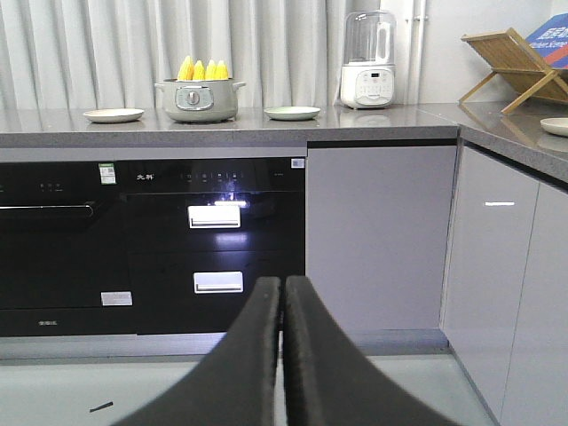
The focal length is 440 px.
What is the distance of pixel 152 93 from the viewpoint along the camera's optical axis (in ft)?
6.31

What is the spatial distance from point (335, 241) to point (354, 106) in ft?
1.98

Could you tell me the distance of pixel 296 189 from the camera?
1396 mm

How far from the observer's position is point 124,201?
1.40 meters

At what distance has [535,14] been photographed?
182.2cm

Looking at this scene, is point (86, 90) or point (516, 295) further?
point (86, 90)

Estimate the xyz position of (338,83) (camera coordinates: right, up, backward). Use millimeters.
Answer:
(231, 501, -1892)

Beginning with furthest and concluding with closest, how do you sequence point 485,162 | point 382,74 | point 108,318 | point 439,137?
point 382,74 > point 108,318 > point 439,137 > point 485,162

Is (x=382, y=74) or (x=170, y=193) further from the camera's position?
(x=382, y=74)

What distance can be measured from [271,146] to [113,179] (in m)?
0.50

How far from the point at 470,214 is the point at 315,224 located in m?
0.46

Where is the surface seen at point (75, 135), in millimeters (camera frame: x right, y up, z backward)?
(-621, 195, -1321)

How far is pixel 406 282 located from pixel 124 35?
4.863ft

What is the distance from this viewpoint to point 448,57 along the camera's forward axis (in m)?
1.87

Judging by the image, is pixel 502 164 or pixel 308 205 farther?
pixel 308 205

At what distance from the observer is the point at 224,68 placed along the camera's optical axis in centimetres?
153.0

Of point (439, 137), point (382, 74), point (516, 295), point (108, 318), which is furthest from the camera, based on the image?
point (382, 74)

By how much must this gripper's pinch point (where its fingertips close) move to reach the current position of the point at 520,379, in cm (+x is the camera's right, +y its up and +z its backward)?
(54.6, -38.4, -91.2)

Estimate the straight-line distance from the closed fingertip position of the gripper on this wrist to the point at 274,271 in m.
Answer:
1.39

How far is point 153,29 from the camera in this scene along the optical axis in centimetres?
182.7

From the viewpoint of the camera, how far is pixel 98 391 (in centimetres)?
145.6

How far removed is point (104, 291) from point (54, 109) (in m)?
0.87

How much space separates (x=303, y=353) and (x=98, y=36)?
2.04 meters

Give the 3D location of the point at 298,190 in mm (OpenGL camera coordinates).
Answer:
(45, 32, -1397)

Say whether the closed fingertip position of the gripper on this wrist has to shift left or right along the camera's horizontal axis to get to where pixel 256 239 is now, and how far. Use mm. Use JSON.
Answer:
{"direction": "left", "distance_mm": 94}

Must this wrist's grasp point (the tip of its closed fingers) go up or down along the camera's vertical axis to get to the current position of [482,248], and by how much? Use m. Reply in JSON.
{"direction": "down", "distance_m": 0.100}

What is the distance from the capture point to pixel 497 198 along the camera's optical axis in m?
1.12
